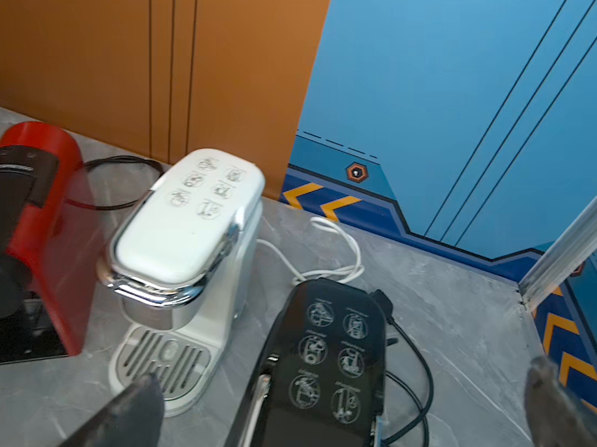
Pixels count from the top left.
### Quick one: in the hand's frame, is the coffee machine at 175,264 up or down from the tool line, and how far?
Down: 0.113 m.

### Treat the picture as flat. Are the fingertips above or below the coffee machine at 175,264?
Below.

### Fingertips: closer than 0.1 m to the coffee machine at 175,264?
No.

